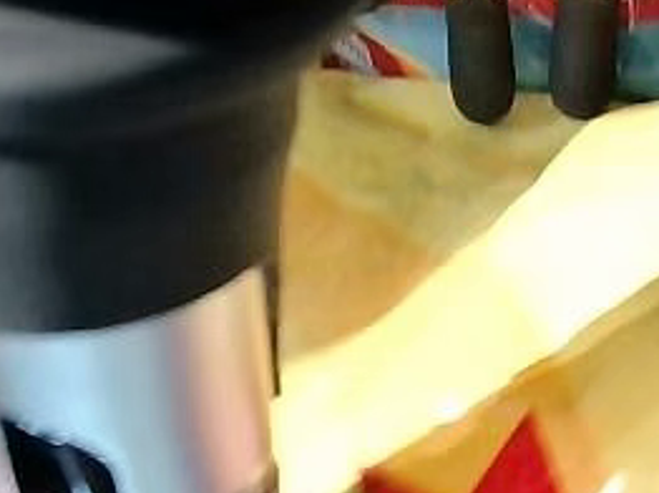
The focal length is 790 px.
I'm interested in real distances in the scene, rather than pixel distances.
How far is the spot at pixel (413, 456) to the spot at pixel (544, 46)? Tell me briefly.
That's roughly 8.1 cm.

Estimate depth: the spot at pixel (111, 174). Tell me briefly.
Roughly 6.1 cm from the viewpoint.

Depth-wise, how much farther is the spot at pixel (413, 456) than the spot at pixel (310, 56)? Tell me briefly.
Approximately 5.5 cm.

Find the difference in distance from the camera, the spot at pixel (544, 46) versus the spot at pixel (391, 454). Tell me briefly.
Approximately 3.0 cm.

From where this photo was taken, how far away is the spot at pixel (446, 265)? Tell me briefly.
Around 13.0 cm.

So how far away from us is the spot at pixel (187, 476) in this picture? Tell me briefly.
I'd say 8.0 cm.

